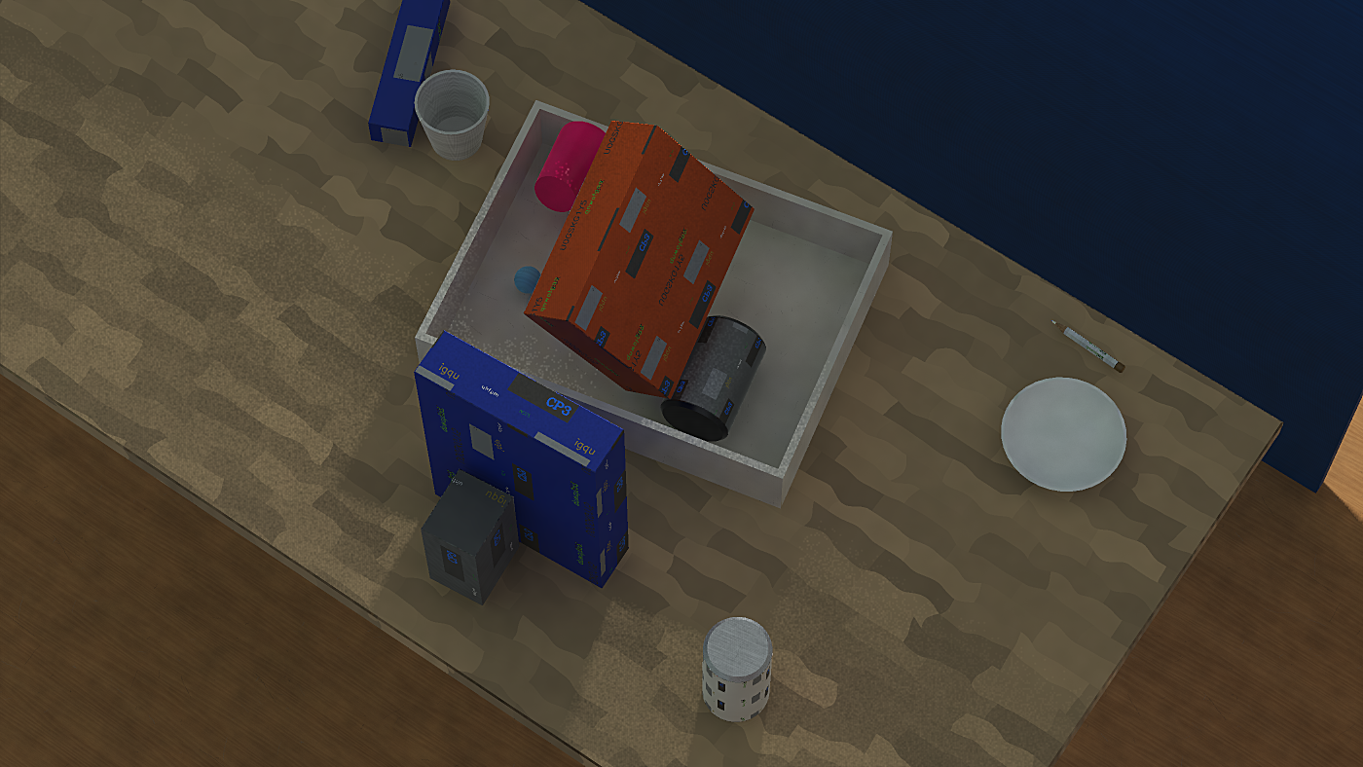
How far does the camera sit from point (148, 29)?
3463 millimetres

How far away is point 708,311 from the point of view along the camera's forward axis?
126.97 inches

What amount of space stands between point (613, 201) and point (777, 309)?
27.3 centimetres

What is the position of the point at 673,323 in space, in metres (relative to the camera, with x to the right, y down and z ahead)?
(-0.008, -0.060, 3.190)

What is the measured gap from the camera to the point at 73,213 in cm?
336.7

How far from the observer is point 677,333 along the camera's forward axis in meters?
3.20

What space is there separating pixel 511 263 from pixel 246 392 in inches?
12.06

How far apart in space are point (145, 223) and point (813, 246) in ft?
2.31

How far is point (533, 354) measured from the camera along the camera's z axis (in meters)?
3.29

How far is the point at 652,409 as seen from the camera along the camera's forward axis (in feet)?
10.72

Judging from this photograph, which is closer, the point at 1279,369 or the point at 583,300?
the point at 583,300

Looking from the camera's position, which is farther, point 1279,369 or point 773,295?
point 1279,369

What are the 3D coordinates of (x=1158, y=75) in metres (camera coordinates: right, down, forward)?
(0.531, -0.344, 3.565)

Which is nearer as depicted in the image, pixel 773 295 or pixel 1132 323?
pixel 773 295

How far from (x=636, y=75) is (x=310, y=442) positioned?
1.785 ft

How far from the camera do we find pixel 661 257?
10.387ft

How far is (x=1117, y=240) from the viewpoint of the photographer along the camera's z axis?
154.24 inches
